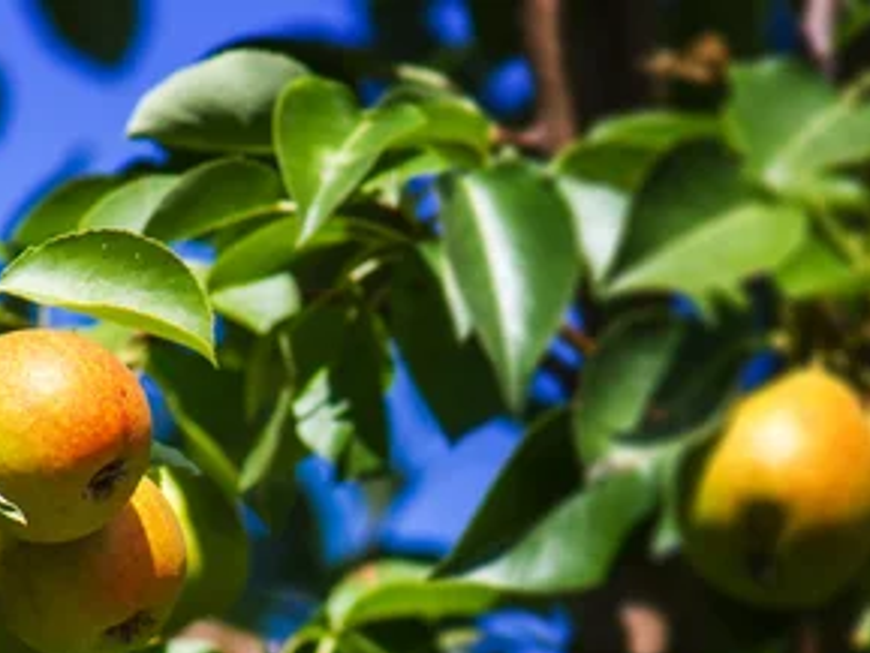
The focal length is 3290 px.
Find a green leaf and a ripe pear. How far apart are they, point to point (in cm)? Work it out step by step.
Green leaf: at (510, 266), depth: about 97.4 cm
Ripe pear: at (784, 495), depth: about 104.6 cm
Difference across the image: about 11.3 cm
Depth difference = 104.6 - 97.4 = 7.2 cm
Total distance = sqrt(difference across the image^2 + depth difference^2) = sqrt(11.3^2 + 7.2^2) = 13.4 cm
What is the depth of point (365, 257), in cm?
100.6
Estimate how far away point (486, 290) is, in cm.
96.6
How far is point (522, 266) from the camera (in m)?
0.97
